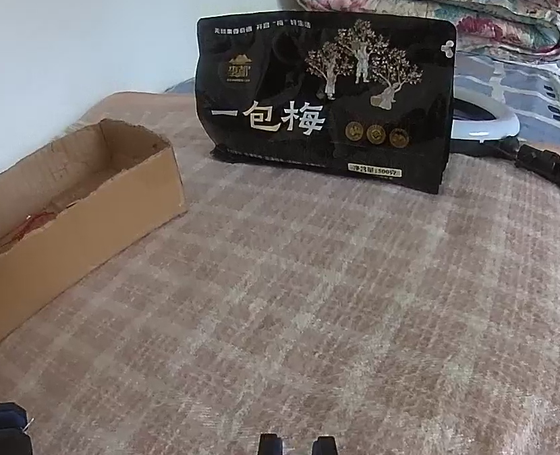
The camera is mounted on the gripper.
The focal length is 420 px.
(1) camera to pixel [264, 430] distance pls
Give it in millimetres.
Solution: I'd say 182 millimetres.
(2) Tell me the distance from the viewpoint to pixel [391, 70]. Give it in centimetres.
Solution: I'd say 31.9 centimetres.
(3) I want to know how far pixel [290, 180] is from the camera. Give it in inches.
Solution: Maybe 14.8 inches.
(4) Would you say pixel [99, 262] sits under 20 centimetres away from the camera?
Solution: no
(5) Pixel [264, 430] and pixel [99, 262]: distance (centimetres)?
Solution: Around 19.5 centimetres.
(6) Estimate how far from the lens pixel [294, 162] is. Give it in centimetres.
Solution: Estimated at 38.8 centimetres.
